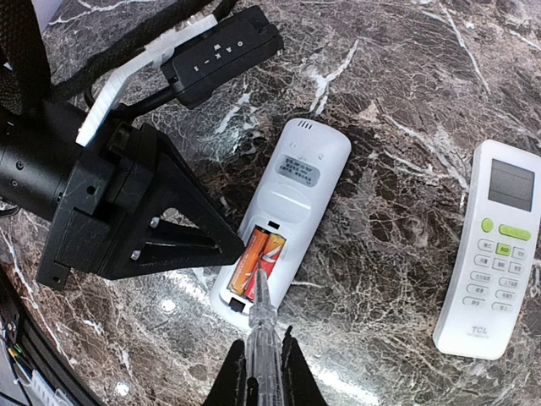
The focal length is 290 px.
Of pixel (470,189) and pixel (176,36), the more remote from the camera is pixel (470,189).
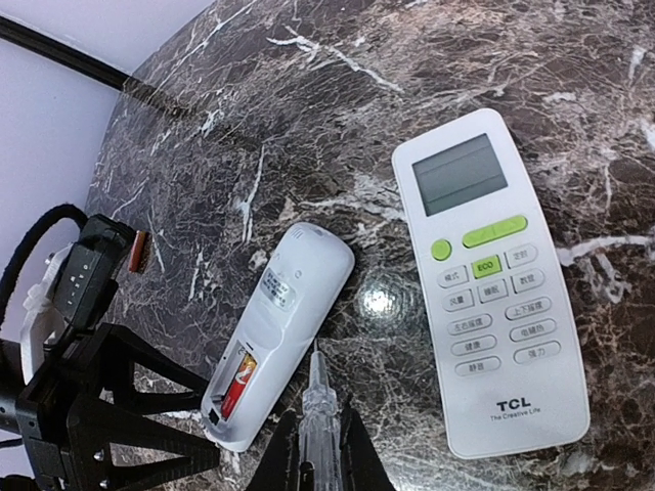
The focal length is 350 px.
Of pixel (221,189) and pixel (443,268), the more remote from the camera is pixel (221,189).
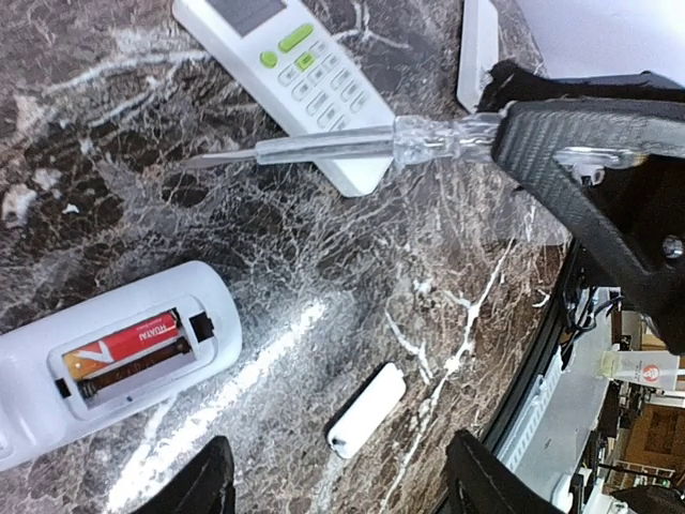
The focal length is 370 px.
Of pixel (560,183) and pixel (242,35), the more remote from the camera is pixel (242,35).
